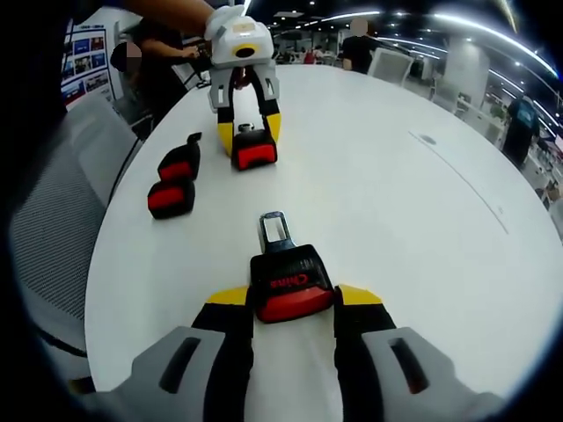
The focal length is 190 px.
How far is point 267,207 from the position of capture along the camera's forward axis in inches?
7.48

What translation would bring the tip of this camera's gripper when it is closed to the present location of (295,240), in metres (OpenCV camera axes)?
(0.003, -0.034, 0.038)

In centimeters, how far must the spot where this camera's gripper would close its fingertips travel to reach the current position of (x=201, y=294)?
7.3

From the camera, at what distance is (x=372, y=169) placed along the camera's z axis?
240 mm

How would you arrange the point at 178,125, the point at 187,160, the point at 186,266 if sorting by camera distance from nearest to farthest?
the point at 186,266, the point at 187,160, the point at 178,125

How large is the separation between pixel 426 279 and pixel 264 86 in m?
0.295

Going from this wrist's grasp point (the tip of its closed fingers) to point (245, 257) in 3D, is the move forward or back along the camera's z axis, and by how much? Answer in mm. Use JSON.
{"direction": "forward", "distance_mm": 26}

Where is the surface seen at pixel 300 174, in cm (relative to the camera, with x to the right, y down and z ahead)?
(1.7, -4.3, 22.8)

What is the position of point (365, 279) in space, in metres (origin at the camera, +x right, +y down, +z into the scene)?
(0.065, 0.058, 0.136)

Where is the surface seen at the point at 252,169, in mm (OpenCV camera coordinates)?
(-44, -52, 236)

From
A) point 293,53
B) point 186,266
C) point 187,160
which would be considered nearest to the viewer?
point 186,266

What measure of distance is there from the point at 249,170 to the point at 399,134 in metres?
0.325

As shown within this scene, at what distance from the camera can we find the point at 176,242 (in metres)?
0.159

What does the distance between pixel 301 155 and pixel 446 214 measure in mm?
224

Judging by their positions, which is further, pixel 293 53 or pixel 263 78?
pixel 293 53

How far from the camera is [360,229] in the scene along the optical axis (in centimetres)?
17.1

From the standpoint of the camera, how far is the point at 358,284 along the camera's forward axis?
0.134m

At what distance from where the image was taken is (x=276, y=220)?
0.172 metres

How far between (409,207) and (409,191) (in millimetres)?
32

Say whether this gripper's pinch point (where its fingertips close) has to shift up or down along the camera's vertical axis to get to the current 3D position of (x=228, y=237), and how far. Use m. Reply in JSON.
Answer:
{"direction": "up", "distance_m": 0.035}

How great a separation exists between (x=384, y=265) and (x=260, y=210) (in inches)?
5.15

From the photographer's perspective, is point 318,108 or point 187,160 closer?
point 187,160

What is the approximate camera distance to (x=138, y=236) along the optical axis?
0.528 ft

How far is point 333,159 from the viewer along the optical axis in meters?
0.252

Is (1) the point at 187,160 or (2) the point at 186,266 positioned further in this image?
(1) the point at 187,160

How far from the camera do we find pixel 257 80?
211 mm

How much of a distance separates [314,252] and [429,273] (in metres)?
0.122
